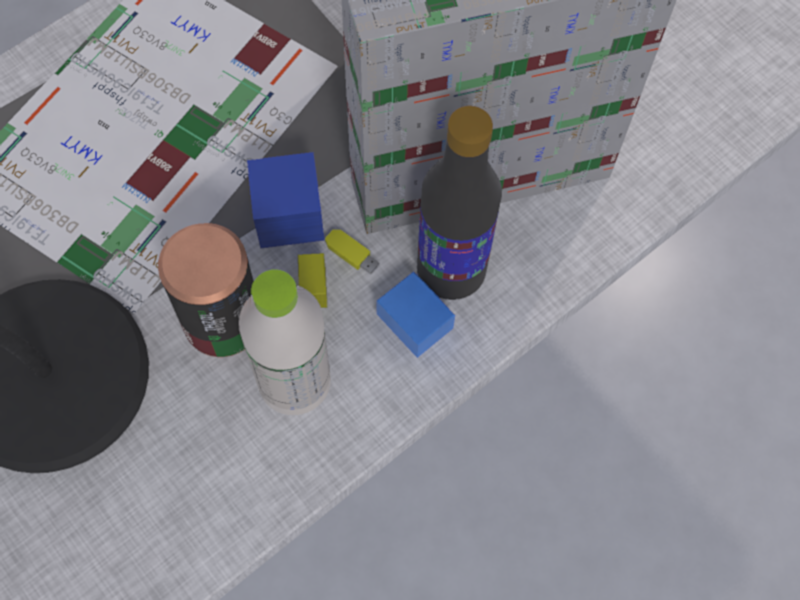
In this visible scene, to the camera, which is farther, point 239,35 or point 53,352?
point 239,35

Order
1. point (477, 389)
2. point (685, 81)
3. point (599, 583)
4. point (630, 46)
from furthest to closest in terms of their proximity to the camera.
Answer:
point (599, 583), point (685, 81), point (477, 389), point (630, 46)

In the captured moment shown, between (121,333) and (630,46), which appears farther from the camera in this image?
(121,333)

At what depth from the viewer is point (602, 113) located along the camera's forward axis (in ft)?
2.94

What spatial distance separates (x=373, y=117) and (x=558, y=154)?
19.8 centimetres

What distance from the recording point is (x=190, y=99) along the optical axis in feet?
3.39

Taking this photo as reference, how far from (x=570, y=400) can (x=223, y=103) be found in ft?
2.46

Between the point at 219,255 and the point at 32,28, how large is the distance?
1142 mm

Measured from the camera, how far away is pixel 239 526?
0.89m

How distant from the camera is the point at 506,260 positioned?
977 millimetres

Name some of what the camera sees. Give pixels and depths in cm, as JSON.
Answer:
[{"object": "cube", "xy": [285, 200], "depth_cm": 93.3}]

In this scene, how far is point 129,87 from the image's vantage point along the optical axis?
1038 mm

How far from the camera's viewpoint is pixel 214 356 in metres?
0.93

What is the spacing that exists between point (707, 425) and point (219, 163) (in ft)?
2.83

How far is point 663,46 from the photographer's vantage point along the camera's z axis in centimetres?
106.4

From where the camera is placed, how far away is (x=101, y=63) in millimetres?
1047

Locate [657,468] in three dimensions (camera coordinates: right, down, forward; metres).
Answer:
(0.350, 0.229, 1.546)

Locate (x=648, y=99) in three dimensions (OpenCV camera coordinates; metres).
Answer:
(0.227, -0.183, 1.041)
